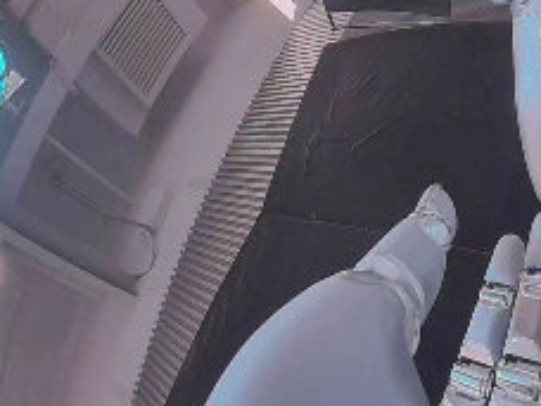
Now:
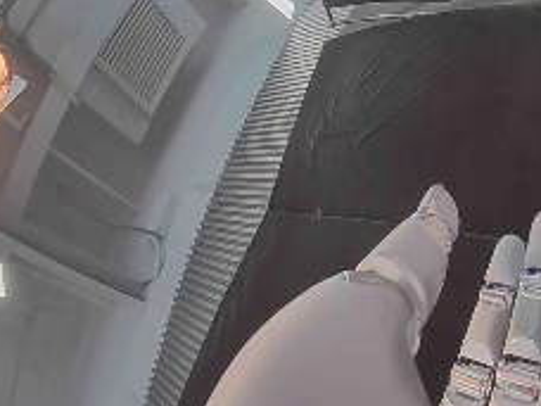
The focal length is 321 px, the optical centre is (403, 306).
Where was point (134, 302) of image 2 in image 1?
[124, 296]
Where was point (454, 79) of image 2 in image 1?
[451, 92]
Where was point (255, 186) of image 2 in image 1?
[249, 186]
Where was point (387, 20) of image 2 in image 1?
[387, 28]
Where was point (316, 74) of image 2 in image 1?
[315, 78]
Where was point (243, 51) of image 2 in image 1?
[243, 48]
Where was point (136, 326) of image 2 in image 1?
[126, 320]
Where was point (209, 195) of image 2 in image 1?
[204, 193]
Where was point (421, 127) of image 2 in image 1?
[416, 138]
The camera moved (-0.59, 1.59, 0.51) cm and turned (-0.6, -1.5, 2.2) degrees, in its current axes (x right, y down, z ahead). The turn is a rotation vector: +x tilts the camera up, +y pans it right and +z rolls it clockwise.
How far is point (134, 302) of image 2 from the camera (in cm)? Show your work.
Same point in image 1: (124, 296)
Lens distortion: too large to triangulate
Estimated depth ~ 147.3 cm
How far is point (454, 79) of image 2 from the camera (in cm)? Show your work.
Same point in image 1: (451, 92)
Lens distortion: too large to triangulate
Estimated depth ~ 94.5 cm
